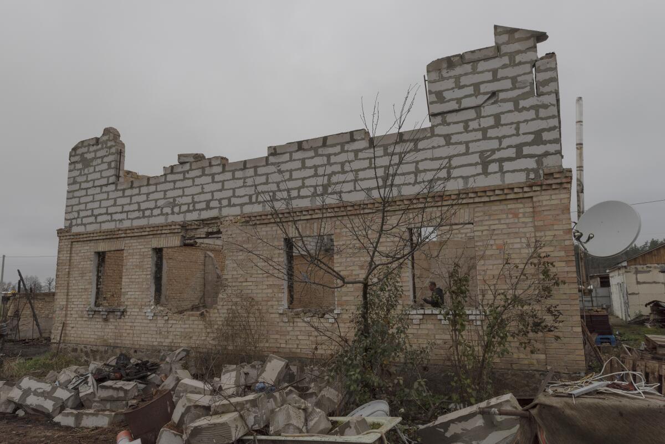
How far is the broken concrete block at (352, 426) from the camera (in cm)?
380.1
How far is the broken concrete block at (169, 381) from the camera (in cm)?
635.2
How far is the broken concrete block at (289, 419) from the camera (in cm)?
394.3
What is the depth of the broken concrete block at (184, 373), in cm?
679.5
